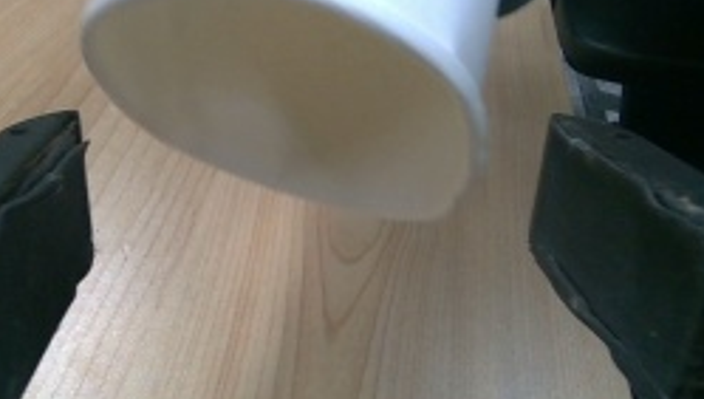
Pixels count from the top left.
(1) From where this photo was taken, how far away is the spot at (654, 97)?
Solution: 36.1 centimeters
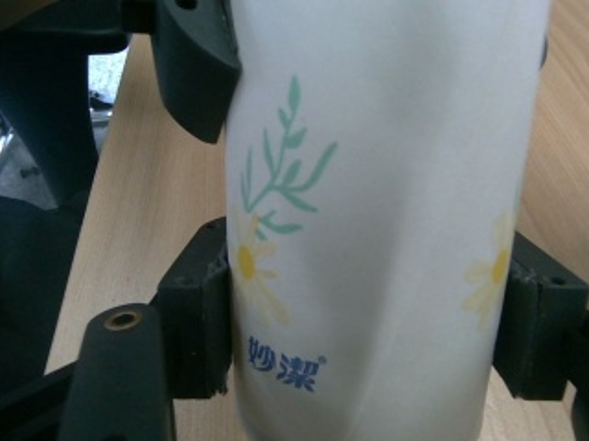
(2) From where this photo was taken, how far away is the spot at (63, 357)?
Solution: 17.2 centimeters
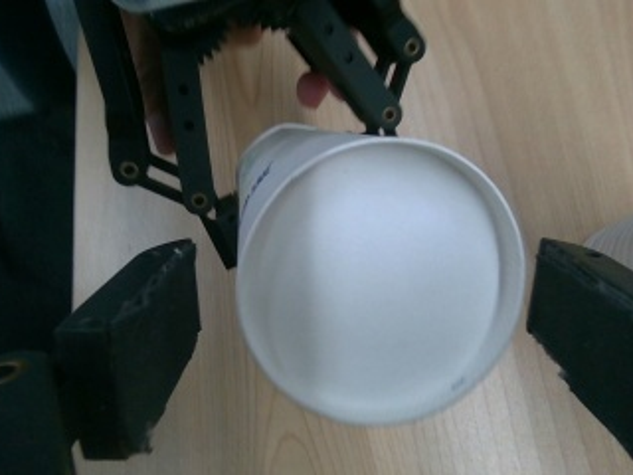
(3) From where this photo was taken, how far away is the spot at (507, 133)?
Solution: 23.1 centimeters
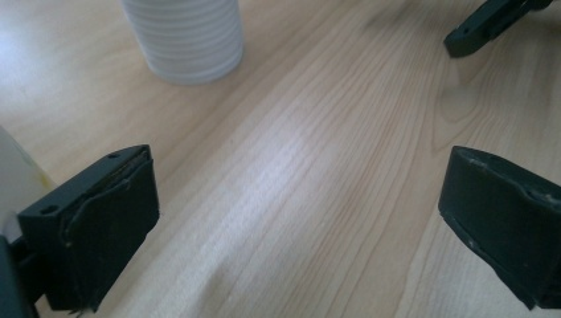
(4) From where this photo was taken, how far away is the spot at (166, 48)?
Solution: 17.8 centimeters
